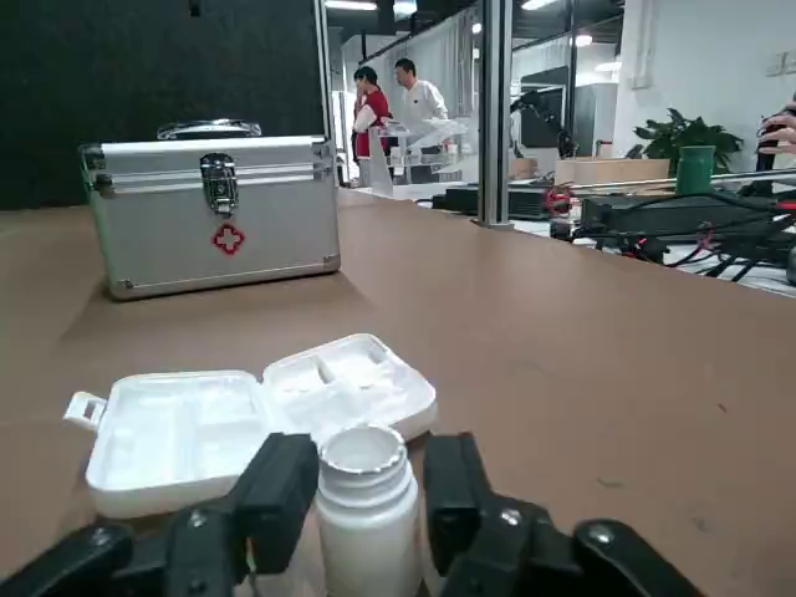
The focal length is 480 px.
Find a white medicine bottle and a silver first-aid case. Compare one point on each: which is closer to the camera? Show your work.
White medicine bottle: at (366, 500), depth ≈ 13.4 cm
Silver first-aid case: at (205, 212), depth ≈ 50.3 cm
Depths: 13.4 < 50.3
Answer: white medicine bottle
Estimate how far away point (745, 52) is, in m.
3.396
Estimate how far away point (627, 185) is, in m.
1.162
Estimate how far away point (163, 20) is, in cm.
156.5
